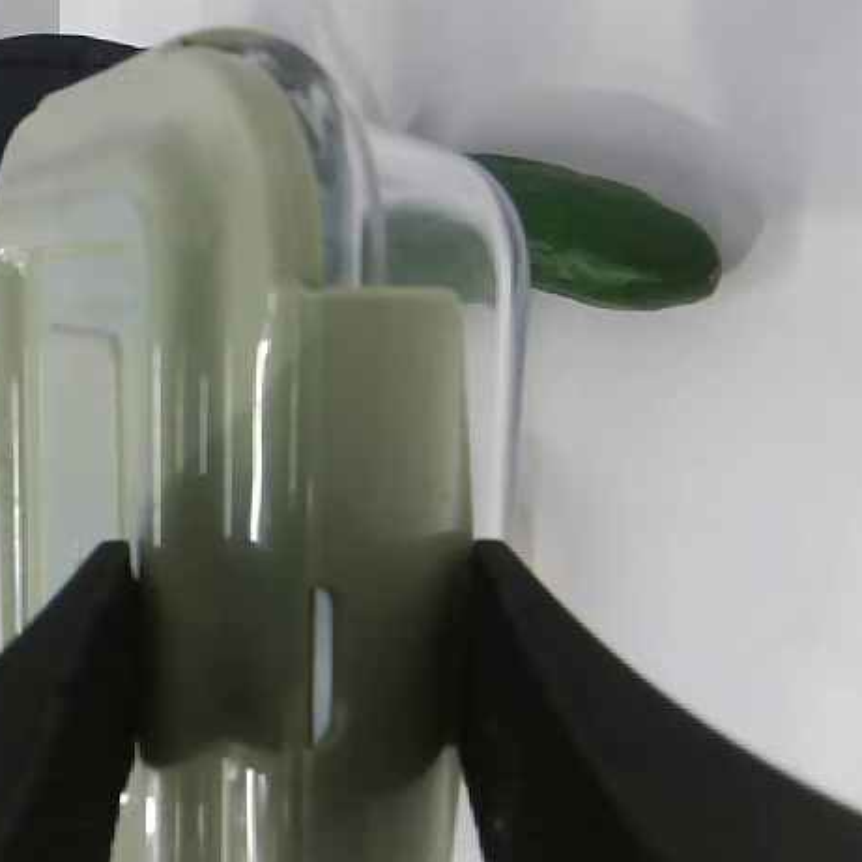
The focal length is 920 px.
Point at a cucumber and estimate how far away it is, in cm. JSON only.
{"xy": [612, 247], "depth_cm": 26.4}
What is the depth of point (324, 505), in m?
0.097
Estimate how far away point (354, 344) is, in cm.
9.7
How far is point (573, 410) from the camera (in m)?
0.322
